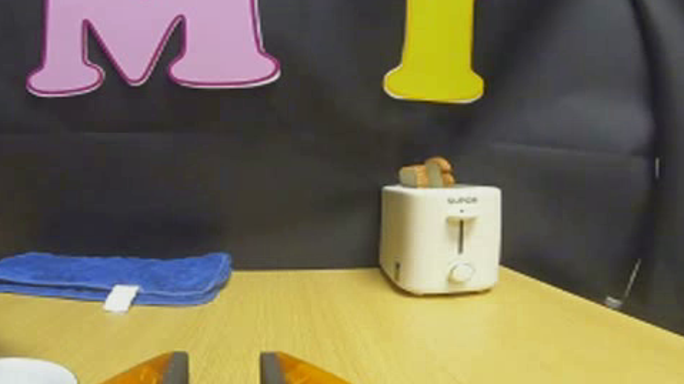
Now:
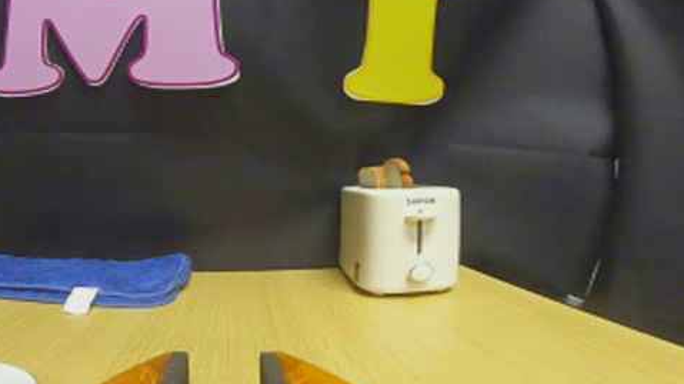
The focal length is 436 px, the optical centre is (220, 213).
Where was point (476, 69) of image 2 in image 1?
[515, 67]
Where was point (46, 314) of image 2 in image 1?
[87, 312]
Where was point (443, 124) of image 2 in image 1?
[483, 123]
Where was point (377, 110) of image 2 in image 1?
[418, 109]
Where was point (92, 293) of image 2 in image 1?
[132, 291]
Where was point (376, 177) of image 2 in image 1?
[417, 176]
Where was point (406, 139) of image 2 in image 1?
[447, 137]
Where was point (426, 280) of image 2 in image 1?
[466, 280]
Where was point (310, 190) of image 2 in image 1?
[351, 189]
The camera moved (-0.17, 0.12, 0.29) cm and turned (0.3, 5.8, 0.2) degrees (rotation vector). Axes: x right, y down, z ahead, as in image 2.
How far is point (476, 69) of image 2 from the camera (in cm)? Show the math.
Match in image 1: (515, 67)
Lens distortion: too large to triangulate
Estimated depth ≈ 55.8 cm
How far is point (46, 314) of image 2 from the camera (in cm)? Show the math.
Match in image 1: (87, 312)
Lens distortion: too large to triangulate
Estimated depth ≈ 43.1 cm
